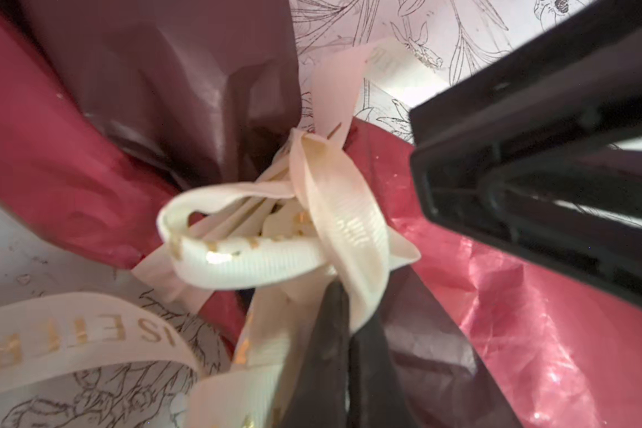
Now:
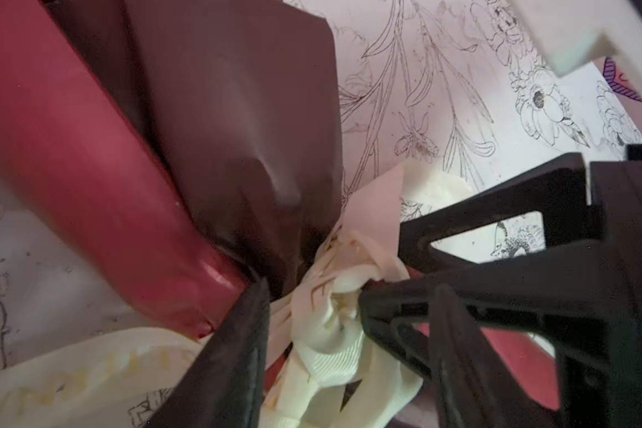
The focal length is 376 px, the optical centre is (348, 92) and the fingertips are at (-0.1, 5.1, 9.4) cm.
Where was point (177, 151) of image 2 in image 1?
[42, 24]
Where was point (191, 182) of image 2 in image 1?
[70, 65]
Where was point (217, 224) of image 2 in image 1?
[119, 121]
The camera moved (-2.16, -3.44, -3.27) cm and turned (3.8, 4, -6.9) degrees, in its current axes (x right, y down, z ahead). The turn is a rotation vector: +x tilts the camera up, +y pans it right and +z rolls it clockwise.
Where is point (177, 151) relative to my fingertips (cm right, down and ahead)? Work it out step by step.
Same point in image 1: (42, 24)
Lens distortion: small
Without the rotation = (42, 24) rotated by (-3.8, -4, 6.9) degrees = (10, 7)
Shift in x = 10 - 177 = -167 px
Pixels from centre = 10 - 348 = -338 px
Depth = (focal length · move right - pixels from centre · move ahead) / shift = (376 · (-2.16) - (-338) · (-3.27)) / (-167) = (-812.16 - 1105.26) / (-167) = -1917.42 / (-167) = 11.5 cm
Right of the camera = (x - centre x) · depth / focal length = (177 - 348) · 11.5 / 376 = -5.2 cm
Down from the camera = (y - centre y) · depth / focal length = (151 - 92) · 11.5 / 376 = 1.8 cm
From the fingertips = (right, down, depth) - fingertips = (-5.2, 1.8, 11.5) - (-0.1, 5.1, 9.4) = (-5.1, -3.3, 2.1) cm
Is that point where the fingertips would close? no
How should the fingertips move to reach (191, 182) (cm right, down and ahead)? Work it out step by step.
Same point in image 1: (70, 65)
Lens distortion: small
Without the rotation = (70, 65) rotated by (-3.8, -4, 6.9) degrees = (33, 53)
Shift in x = 33 - 191 = -158 px
Pixels from centre = 33 - 348 = -315 px
Depth = (focal length · move right - pixels from centre · move ahead) / shift = (376 · (-2.16) - (-315) · (-3.27)) / (-158) = (-812.16 - 1030.05) / (-158) = -1842.21 / (-158) = 11.7 cm
Right of the camera ≈ -4.8 cm
Down from the camera ≈ 2.6 cm
From the fingertips = (right, down, depth) - fingertips = (-4.8, 2.6, 11.7) - (-0.1, 5.1, 9.4) = (-4.7, -2.5, 2.3) cm
Is that point where the fingertips would close? no
